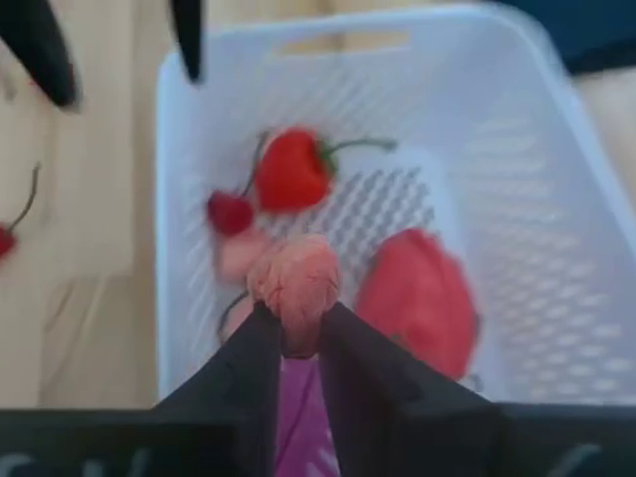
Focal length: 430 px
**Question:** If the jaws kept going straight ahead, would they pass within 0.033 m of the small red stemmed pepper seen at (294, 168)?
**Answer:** yes

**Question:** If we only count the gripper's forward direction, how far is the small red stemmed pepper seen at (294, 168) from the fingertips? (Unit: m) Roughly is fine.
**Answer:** 0.11 m

